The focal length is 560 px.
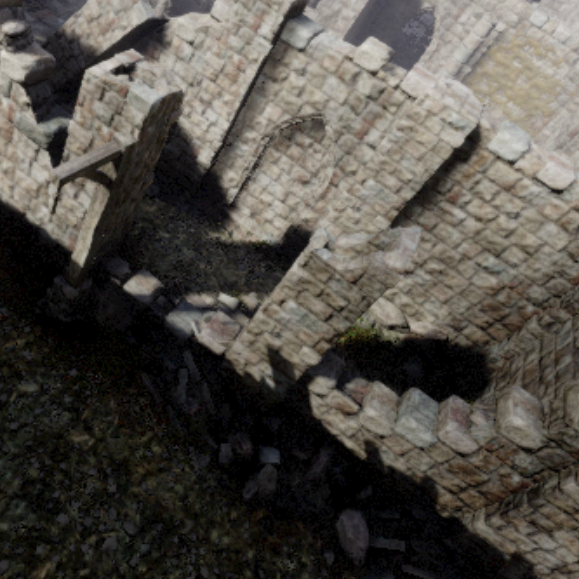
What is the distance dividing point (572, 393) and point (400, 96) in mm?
6655

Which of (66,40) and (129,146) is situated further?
(66,40)

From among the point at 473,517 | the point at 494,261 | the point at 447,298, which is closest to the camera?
the point at 473,517

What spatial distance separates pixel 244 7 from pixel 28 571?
11424 millimetres

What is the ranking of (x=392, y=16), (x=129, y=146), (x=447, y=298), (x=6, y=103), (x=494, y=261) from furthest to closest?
(x=392, y=16), (x=447, y=298), (x=494, y=261), (x=6, y=103), (x=129, y=146)

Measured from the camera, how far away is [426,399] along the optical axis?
11049 mm

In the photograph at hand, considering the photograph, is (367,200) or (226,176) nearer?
(367,200)

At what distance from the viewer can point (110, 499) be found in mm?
9427

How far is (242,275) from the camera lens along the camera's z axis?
14.5 meters

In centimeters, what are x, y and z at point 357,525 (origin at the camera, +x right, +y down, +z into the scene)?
(114, 428, 1110)

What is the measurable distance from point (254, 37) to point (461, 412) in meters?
8.86

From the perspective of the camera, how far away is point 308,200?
48.1 feet

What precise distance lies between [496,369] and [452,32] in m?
15.9

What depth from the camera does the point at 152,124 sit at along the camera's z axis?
8.92 m

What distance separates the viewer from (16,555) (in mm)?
8242

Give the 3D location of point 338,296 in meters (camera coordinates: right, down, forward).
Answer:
(0.71, 0.06, 9.12)

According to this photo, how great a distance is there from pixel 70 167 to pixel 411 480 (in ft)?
28.0

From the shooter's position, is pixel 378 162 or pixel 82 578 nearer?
pixel 82 578

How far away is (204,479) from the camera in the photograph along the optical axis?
10535 mm

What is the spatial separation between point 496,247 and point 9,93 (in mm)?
11047

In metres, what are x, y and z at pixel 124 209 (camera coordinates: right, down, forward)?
(-3.32, -1.61, 10.64)

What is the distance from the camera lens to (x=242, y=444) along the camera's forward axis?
10690mm

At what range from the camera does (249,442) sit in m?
10.7
